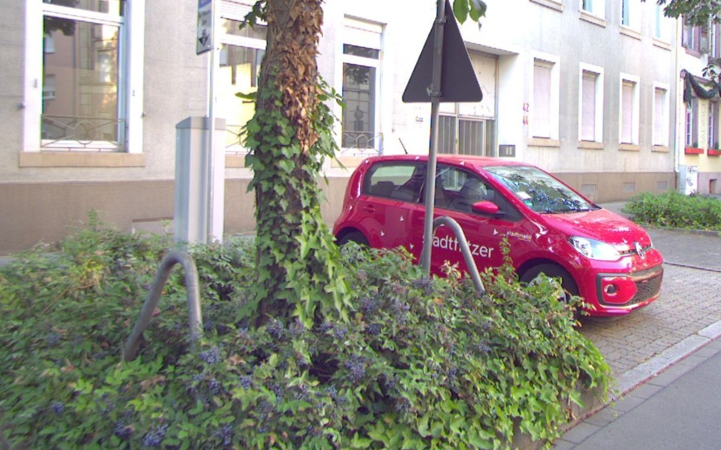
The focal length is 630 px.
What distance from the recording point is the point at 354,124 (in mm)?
13827

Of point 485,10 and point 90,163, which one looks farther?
point 90,163

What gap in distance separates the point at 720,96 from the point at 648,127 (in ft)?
23.8

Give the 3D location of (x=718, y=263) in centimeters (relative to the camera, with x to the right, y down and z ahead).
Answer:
(510, 53, 878)

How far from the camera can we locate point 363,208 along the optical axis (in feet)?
23.2

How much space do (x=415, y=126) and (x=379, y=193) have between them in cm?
564

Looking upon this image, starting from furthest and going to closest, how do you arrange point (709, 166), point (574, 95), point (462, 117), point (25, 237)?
point (709, 166) > point (574, 95) > point (462, 117) > point (25, 237)

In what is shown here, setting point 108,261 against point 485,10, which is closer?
point 485,10

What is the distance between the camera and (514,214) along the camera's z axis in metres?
5.74

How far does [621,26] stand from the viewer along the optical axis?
18.0 meters

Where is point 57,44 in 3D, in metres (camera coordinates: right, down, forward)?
(-7.60, -4.42, 16.17)

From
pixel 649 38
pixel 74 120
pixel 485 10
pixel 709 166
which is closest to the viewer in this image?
pixel 485 10

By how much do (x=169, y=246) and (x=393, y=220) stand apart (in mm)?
2239

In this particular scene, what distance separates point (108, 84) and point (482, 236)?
560cm

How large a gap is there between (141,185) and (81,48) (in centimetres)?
1000

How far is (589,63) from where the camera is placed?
55.3ft

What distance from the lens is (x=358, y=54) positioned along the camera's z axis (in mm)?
11391

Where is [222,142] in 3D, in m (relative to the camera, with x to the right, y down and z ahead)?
(-7.60, -4.46, 35.51)

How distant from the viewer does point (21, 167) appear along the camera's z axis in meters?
7.83

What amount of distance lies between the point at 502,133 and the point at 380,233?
9.16 meters

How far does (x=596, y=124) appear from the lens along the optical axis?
1761 cm

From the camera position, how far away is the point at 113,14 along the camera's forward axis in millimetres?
8530

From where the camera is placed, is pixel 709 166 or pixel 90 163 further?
pixel 709 166
